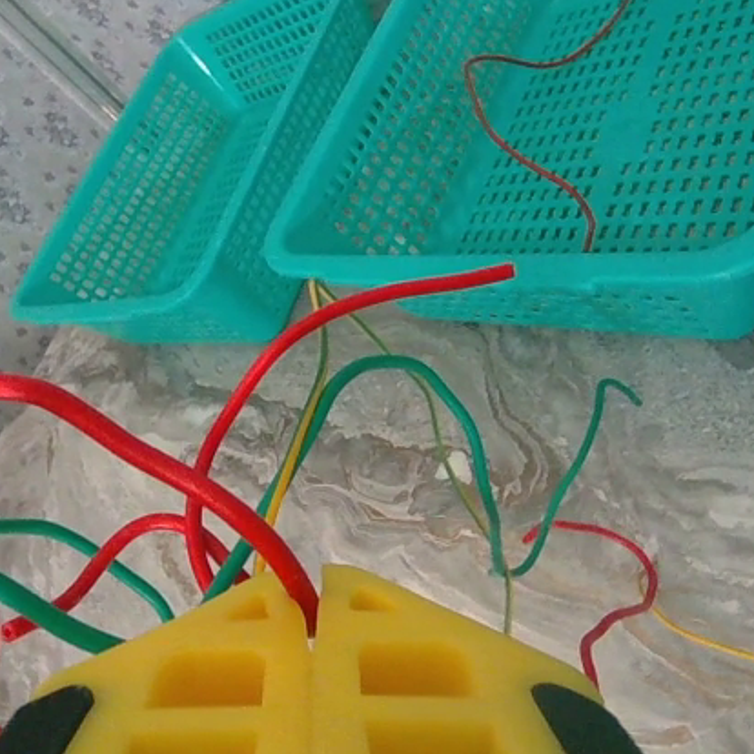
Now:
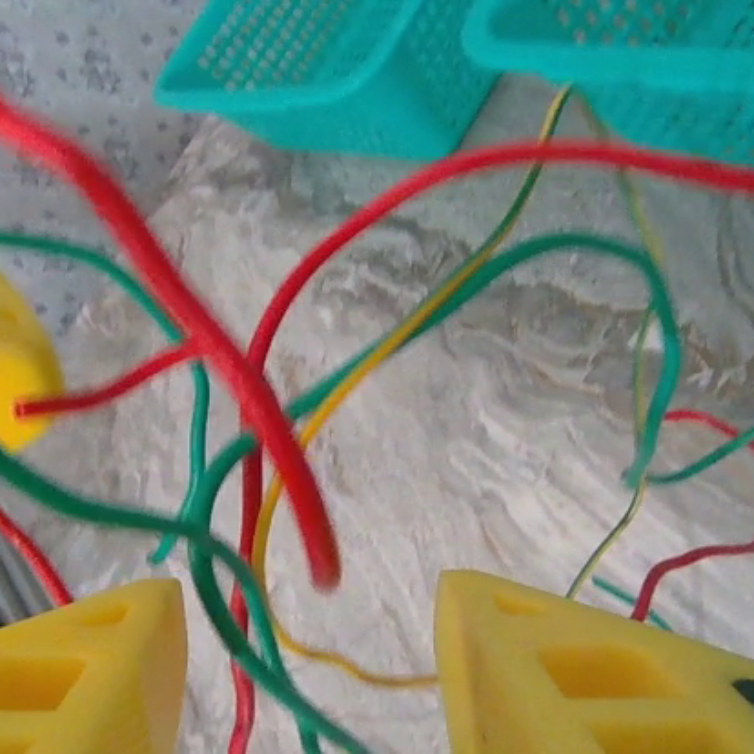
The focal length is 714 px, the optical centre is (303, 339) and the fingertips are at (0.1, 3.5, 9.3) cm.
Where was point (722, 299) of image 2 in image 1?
[495, 429]
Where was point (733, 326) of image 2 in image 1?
[506, 449]
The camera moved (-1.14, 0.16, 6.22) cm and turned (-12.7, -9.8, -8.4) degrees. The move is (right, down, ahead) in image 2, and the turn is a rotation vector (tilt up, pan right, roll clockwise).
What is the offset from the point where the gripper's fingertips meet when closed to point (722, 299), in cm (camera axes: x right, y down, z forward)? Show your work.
In image 1: (495, 429)
Lens distortion: small
With the camera's turn undone = (495, 429) rotated by (12.7, 9.8, 8.4) degrees = (627, 309)
Parallax in x = 627 - 722 = -95 px
Pixels from centre = 627 - 303 = 324 px
Depth = (focal length * move right - pixels from centre * move ahead) / parallax = (714 * (-1.14) - 324 * 6.22) / (-95) = (-813.96 - 2015.28) / (-95) = -2829.24 / (-95) = 29.8 cm
Right of the camera ~ 17.7 cm
Down from the camera ~ -1.7 cm
From the fingertips = (right, down, depth) - fingertips = (17.7, -1.7, 29.8) - (0.1, 3.5, 9.3) = (17.6, -5.2, 20.5) cm
Is that point where the fingertips would close? no
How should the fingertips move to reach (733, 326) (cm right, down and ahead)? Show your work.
In image 1: (506, 449)
Lens distortion: small
With the camera's turn undone = (506, 449) rotated by (12.7, 9.8, 8.4) degrees = (634, 331)
Parallax in x = 634 - 733 = -99 px
Pixels from centre = 634 - 303 = 331 px
Depth = (focal length * move right - pixels from centre * move ahead) / parallax = (714 * (-1.14) - 331 * 6.22) / (-99) = (-813.96 - 2058.82) / (-99) = -2872.78 / (-99) = 29.0 cm
Right of the camera ~ 17.7 cm
Down from the camera ~ -0.5 cm
From the fingertips = (right, down, depth) - fingertips = (17.7, -0.5, 29.0) - (0.1, 3.5, 9.3) = (17.6, -4.0, 19.7) cm
Is that point where the fingertips would close? no
